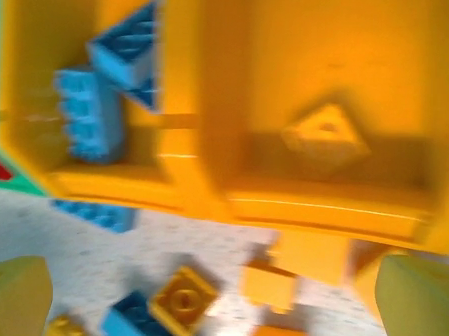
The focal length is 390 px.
Which side would I find the blue brick at 112,218 on relative to my fingers, left or right? left
Find the distance between the blue brick at 112,218 and the camera. Use inches. A rough figure will do. 11 inches
